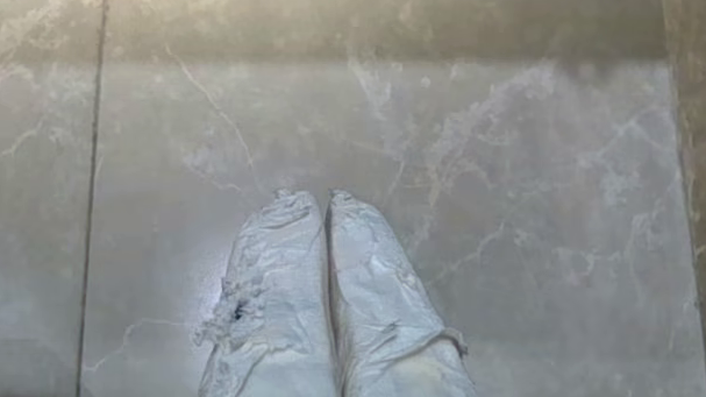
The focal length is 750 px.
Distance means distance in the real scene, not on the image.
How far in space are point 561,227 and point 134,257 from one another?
0.37 meters

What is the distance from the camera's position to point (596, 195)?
2.289ft

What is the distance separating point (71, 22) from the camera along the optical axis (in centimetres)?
69.2

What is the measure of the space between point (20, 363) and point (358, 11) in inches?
17.34

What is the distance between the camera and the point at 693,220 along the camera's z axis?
0.69 metres

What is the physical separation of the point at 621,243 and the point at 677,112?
13.8cm

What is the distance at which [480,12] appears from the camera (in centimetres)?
74.0

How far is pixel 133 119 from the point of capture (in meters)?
0.67

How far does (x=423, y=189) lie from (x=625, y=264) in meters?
0.18

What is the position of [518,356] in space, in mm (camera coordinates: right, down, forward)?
(137, 134, 647)

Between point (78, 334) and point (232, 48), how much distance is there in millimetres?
294

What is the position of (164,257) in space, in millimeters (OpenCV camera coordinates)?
(-163, 51, 633)

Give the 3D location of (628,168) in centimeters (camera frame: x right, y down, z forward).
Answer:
(24.2, -2.5, 70.9)

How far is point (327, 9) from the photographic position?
0.72 m

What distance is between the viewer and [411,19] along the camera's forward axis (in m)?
0.73

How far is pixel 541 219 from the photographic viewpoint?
0.69 meters

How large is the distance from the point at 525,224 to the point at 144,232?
1.091ft

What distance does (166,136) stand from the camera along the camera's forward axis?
2.188 feet
